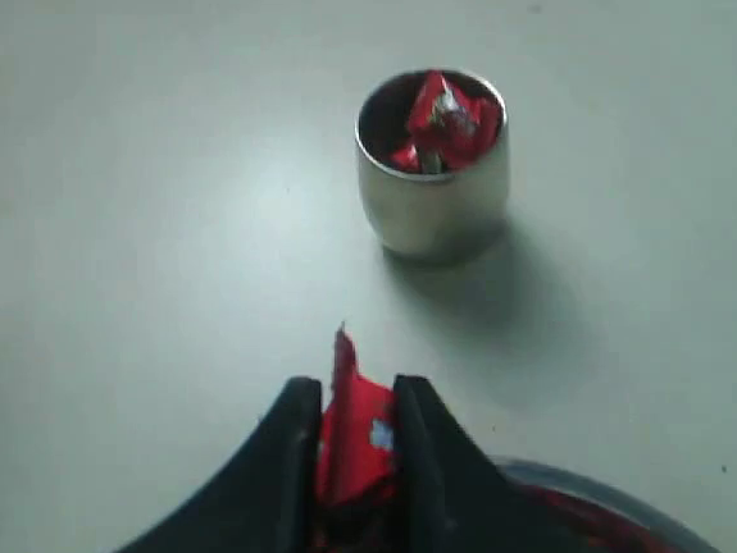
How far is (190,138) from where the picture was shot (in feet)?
1.30

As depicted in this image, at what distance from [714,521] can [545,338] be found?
9.6cm

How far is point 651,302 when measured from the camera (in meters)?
0.30

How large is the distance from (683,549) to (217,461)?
7.42 inches

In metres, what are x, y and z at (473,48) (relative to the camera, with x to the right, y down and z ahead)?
(0.068, -0.148, 0.405)

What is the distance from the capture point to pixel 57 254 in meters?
0.36

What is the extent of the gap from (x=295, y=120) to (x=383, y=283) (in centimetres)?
13.2

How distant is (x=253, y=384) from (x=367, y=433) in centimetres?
22.1

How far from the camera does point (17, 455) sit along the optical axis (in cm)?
30.3

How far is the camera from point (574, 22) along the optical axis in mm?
405

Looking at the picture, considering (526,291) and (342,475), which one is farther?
(526,291)

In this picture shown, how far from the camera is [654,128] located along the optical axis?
0.35m

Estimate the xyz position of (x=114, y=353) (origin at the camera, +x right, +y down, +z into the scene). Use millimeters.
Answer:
(-129, 39, 324)

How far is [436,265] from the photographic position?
32.7 cm

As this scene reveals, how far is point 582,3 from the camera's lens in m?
0.41

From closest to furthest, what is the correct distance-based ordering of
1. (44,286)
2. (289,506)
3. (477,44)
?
(289,506) < (44,286) < (477,44)

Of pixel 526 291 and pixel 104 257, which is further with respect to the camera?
pixel 104 257
